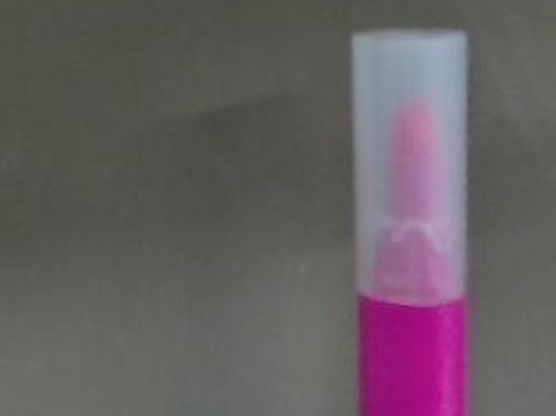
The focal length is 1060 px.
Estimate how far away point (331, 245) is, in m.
0.19
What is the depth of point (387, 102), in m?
0.14
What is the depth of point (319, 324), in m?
0.19
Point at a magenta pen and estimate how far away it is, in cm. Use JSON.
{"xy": [410, 73], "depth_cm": 13.8}
